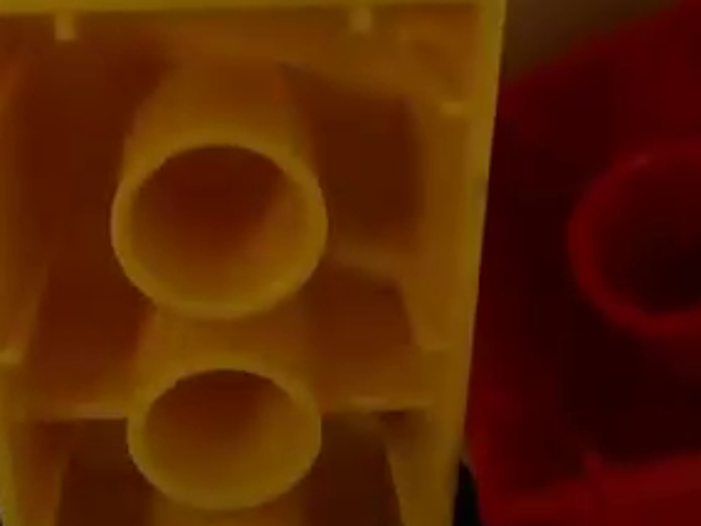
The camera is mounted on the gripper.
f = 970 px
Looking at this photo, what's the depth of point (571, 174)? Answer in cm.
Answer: 7.6 centimetres
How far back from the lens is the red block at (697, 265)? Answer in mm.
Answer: 76 millimetres
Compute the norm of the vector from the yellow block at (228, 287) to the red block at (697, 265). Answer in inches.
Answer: 1.4 inches
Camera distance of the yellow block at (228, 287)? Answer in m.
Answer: 0.064 metres
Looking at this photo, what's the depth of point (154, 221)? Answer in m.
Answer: 0.065 metres
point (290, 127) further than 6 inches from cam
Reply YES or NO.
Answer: NO
